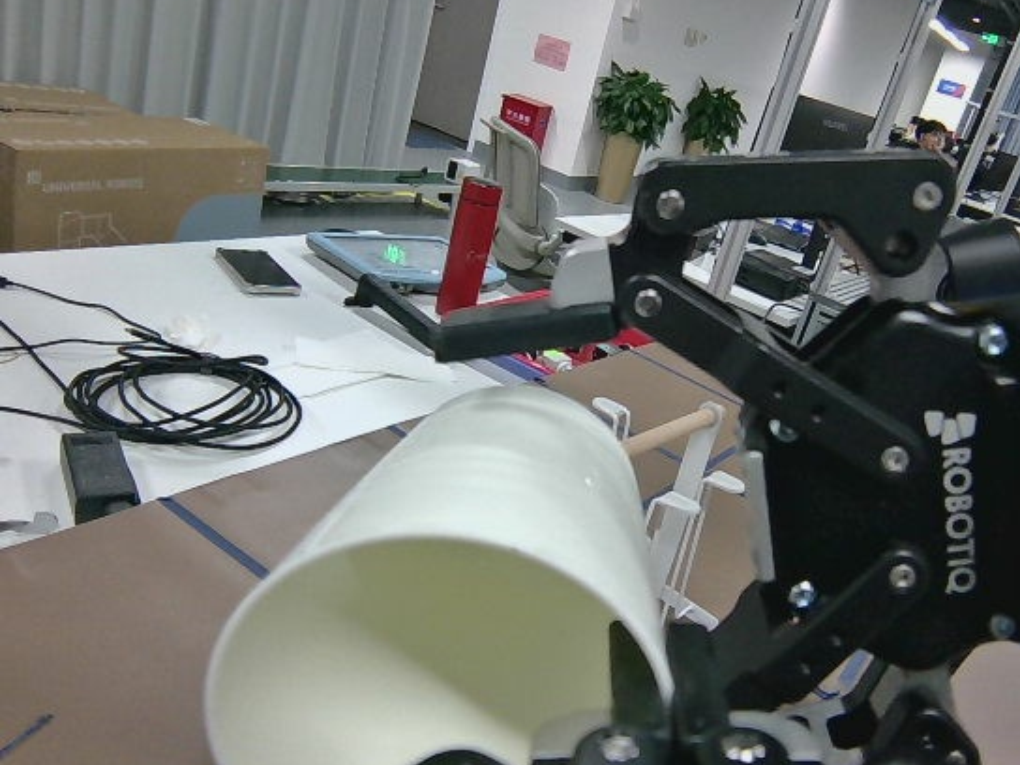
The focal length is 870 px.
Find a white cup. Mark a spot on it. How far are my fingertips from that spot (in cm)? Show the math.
Where the fingertips would meet: at (672, 675), depth ~ 16.0 cm
White cup: at (435, 621), depth ~ 17.8 cm
Ahead = object depth - fingertip depth = 17.8 - 16.0 = 1.8 cm
Right of the fingertips ~ -4.7 cm
Down from the fingertips ~ -0.5 cm
Straight-line distance = sqrt(ahead**2 + right**2 + down**2) = sqrt(1.8**2 + (-4.7)**2 + (-0.5)**2) = 5.1 cm
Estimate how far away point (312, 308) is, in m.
1.27
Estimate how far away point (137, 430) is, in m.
0.85
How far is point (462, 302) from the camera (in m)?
1.38
